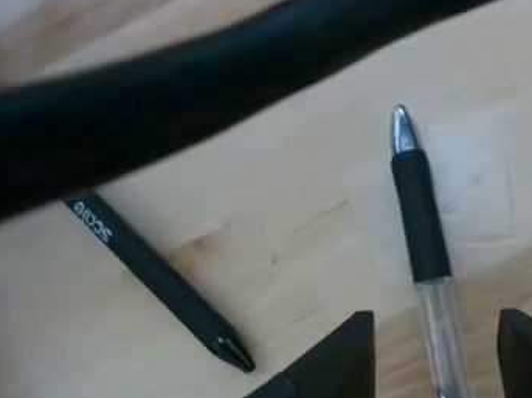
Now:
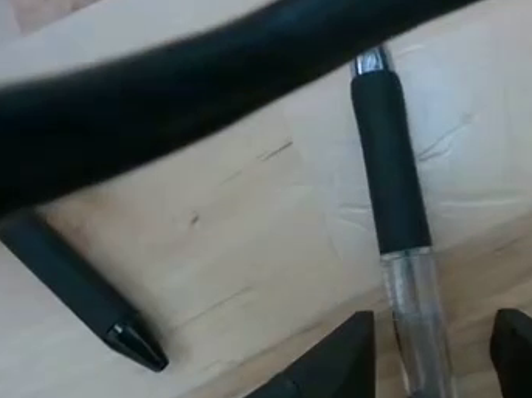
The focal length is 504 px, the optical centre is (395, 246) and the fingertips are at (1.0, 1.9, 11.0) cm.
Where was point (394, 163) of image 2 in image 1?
[422, 211]
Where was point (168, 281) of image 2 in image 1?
[255, 305]
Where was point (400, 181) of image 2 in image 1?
[427, 225]
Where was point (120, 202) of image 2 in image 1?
[219, 247]
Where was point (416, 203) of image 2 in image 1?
[439, 242]
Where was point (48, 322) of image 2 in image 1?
[166, 336]
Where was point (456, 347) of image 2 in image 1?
[473, 353]
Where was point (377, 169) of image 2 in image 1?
[411, 221]
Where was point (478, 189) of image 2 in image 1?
[487, 233]
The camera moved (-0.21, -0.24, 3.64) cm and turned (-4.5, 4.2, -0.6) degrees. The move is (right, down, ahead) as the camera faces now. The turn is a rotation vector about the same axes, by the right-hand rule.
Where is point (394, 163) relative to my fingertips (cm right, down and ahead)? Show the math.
Match in image 1: (422, 211)
Lens distortion: small, but there's too little parallax to triangulate reliably
Estimated depth ~ 10.3 cm
Right of the camera = (x - centre x) * depth / focal length = (394 - 395) * 10.3 / 504 = 0.0 cm
Down from the camera = (y - centre y) * depth / focal length = (163 - 246) * 10.3 / 504 = -1.7 cm
Offset = (right, down, depth) - fingertips = (0.0, -1.7, 10.3) - (1.0, 1.9, 11.0) = (-1.0, -3.6, -0.7) cm
Is that point where the fingertips would close? no
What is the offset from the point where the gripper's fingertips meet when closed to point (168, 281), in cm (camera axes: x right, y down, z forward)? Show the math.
Match in image 1: (255, 305)
Lens distortion: small
Corrected for the turn = (255, 305) rotated by (4.5, -4.2, 0.6) degrees = (215, 264)
Parallax in x = 215 - 168 = 47 px
Pixels from centre = 215 - 395 = -180 px
Depth = (focal length * move right - pixels from centre * move ahead) / parallax = (504 * (-0.21) - (-180) * 3.64) / 47 = (-105.84 - (-655.2)) / 47 = 549.36 / 47 = 11.7 cm
Right of the camera = (x - centre x) * depth / focal length = (168 - 395) * 11.7 / 504 = -5.3 cm
Down from the camera = (y - centre y) * depth / focal length = (281 - 246) * 11.7 / 504 = 0.8 cm
Offset = (right, down, depth) - fingertips = (-5.3, 0.8, 11.7) - (1.0, 1.9, 11.0) = (-6.3, -1.1, 0.7) cm
Is that point where the fingertips would close? no
